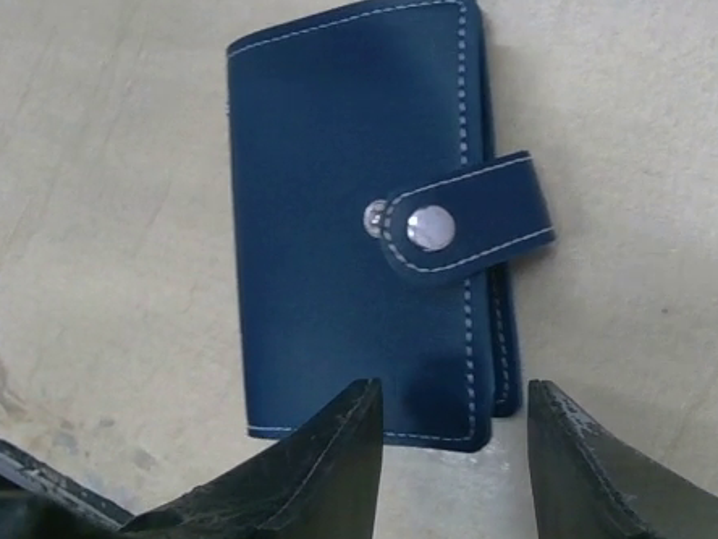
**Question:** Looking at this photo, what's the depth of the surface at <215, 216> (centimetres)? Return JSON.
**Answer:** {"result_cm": 21.9}

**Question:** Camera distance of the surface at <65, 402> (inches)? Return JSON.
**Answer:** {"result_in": 9.9}

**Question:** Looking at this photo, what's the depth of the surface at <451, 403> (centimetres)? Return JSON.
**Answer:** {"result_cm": 15.2}

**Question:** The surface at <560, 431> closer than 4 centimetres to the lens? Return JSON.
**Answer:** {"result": false}

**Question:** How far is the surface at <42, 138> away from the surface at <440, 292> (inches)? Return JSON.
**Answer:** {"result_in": 6.8}

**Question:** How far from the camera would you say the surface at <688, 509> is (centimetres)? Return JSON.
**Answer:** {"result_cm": 7.4}

